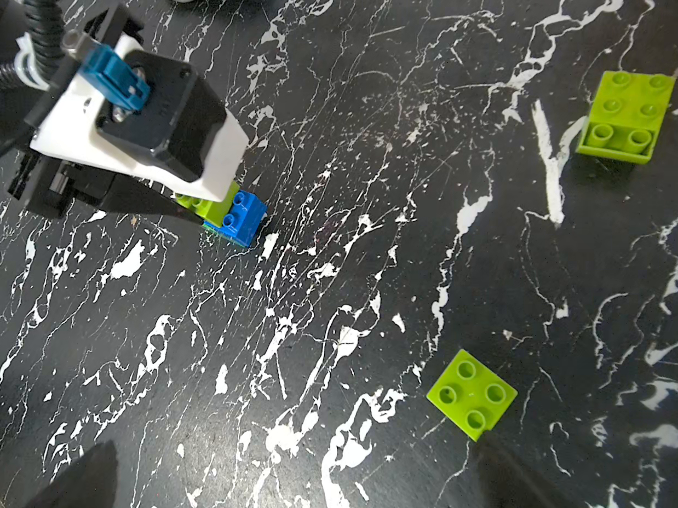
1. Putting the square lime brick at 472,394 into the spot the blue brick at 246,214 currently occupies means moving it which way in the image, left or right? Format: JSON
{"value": "left"}
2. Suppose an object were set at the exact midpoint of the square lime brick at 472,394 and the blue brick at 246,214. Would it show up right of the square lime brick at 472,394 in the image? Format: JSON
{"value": "no"}
